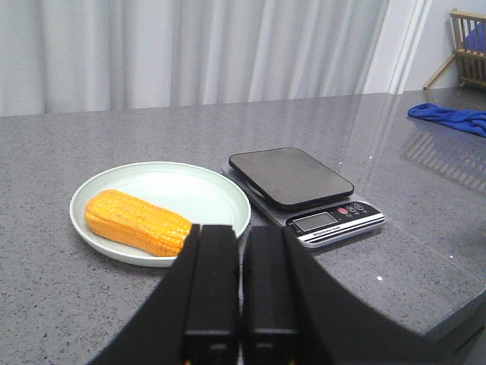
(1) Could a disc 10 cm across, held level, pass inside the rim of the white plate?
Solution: Yes.
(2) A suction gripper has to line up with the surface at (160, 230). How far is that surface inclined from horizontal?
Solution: ~29°.
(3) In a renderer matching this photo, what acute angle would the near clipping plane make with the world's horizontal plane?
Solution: ~61°.
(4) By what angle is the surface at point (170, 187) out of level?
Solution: ~12°.
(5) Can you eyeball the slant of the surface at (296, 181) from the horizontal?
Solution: ~3°.
